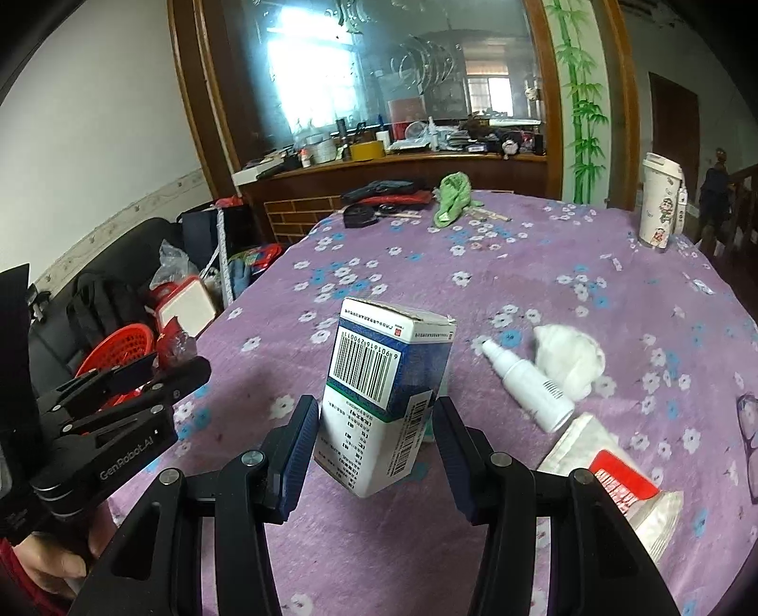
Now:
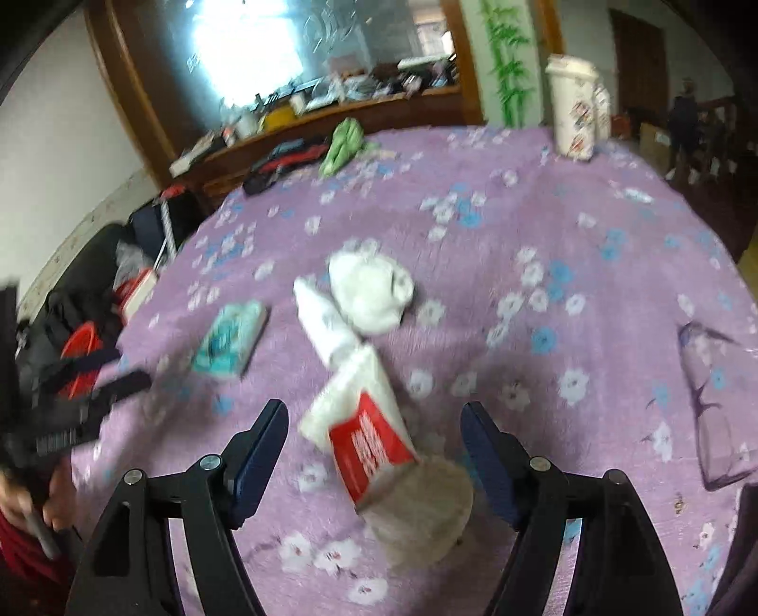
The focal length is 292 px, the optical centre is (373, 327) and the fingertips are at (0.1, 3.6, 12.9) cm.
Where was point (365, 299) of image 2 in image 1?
[579, 372]
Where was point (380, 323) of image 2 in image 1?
[581, 393]
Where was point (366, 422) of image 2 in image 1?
[605, 475]
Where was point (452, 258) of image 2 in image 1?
[601, 336]
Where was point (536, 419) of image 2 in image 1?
[675, 464]
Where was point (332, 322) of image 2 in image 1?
[558, 390]
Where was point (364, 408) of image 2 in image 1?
[602, 464]
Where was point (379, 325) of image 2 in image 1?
[581, 395]
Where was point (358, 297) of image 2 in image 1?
[574, 370]
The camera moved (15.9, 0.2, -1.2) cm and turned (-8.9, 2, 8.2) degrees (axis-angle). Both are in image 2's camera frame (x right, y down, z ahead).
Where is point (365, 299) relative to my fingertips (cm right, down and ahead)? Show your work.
Match in image 1: (579, 372)
Lens distortion: too large to triangulate
Estimated depth ~ 20.1 cm
Right of the camera = (x - centre x) * depth / focal length = (365 - 373) * 20.1 / 292 = -0.6 cm
Down from the camera = (y - centre y) * depth / focal length = (299 - 327) * 20.1 / 292 = -1.9 cm
Offset = (right, down, depth) - fingertips = (-0.6, -1.9, 20.1) - (0.1, 3.6, 12.9) = (-0.7, -5.5, 7.2) cm
Is that point where the fingertips would close? no
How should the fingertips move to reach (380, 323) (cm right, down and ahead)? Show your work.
Match in image 1: (581, 393)
Lens distortion: too large to triangulate
Estimated depth ~ 20.8 cm
Right of the camera = (x - centre x) * depth / focal length = (380 - 373) * 20.8 / 292 = 0.5 cm
Down from the camera = (y - centre y) * depth / focal length = (323 - 327) * 20.8 / 292 = -0.3 cm
Offset = (right, down, depth) - fingertips = (0.5, -0.3, 20.8) - (0.1, 3.6, 12.9) = (0.4, -3.9, 7.9) cm
Is that point where the fingertips would close? no
